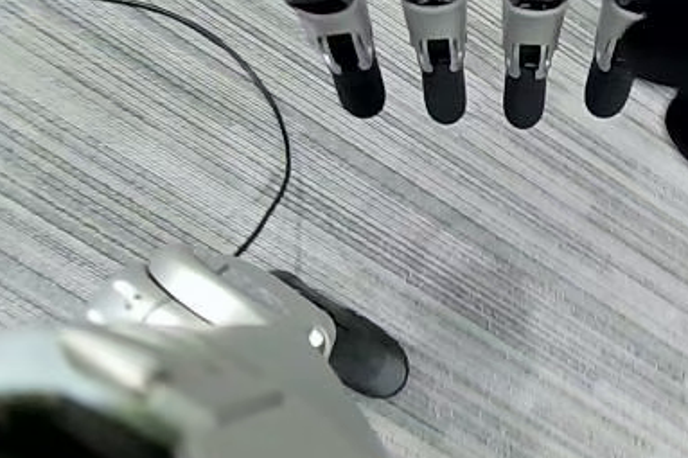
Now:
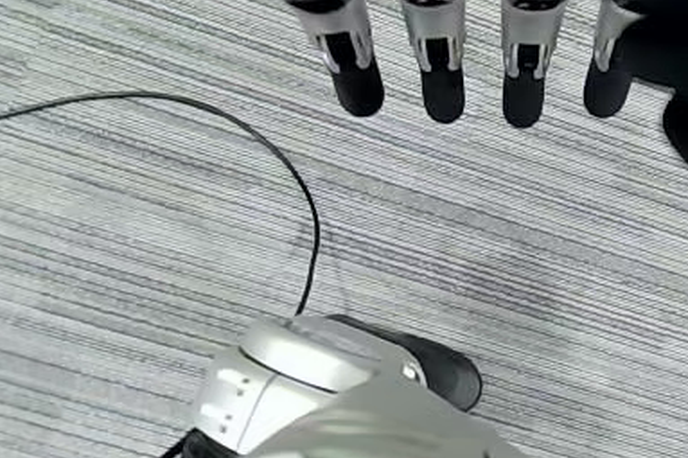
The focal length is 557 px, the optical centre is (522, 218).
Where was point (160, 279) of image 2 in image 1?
[120, 190]
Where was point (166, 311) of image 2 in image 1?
[117, 223]
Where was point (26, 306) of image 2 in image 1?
out of view
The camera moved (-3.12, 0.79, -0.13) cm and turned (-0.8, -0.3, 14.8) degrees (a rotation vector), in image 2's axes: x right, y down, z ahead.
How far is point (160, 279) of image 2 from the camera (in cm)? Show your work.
Same point in image 1: (120, 190)
Lens distortion: small
With the camera's turn undone = (120, 190) rotated by (0.8, 0.3, -14.8) degrees = (130, 285)
Disparity in x = 130 - 160 = -30 px
Pixels from centre = 130 - 522 = -392 px
Depth = (focal length × move right - pixels from centre × move ahead) / disparity = (557 × (-3.12) - (-392) × (-0.13)) / (-30) = (-1737.84 - 50.96) / (-30) = -1788.8 / (-30) = 59.6 cm
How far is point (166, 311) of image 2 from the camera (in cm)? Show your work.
Same point in image 1: (117, 223)
Lens distortion: small
With the camera's turn undone = (117, 223) rotated by (0.8, 0.3, -14.8) degrees = (136, 318)
Disparity in x = 136 - 166 = -30 px
Pixels from centre = 136 - 522 = -386 px
Depth = (focal length × move right - pixels from centre × move ahead) / disparity = (557 × (-3.12) - (-386) × (-0.13)) / (-30) = (-1737.84 - 50.18) / (-30) = -1788.02 / (-30) = 59.6 cm
